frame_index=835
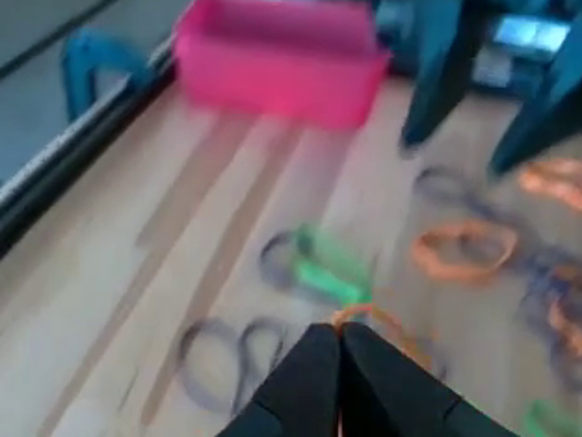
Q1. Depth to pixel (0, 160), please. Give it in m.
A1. 1.897

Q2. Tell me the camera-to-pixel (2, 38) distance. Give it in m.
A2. 2.611

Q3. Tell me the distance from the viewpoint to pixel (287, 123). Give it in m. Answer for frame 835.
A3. 0.540

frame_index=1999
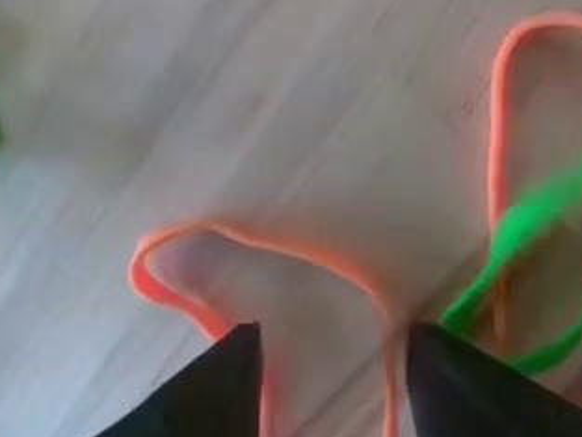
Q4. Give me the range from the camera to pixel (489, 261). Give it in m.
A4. 0.104

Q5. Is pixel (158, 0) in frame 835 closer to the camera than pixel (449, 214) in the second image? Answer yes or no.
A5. No.

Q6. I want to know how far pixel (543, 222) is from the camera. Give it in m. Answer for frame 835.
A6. 0.462

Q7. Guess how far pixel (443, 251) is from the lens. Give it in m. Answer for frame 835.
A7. 0.424

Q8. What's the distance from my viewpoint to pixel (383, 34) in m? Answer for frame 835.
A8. 0.341

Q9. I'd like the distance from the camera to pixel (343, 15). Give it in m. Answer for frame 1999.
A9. 0.101

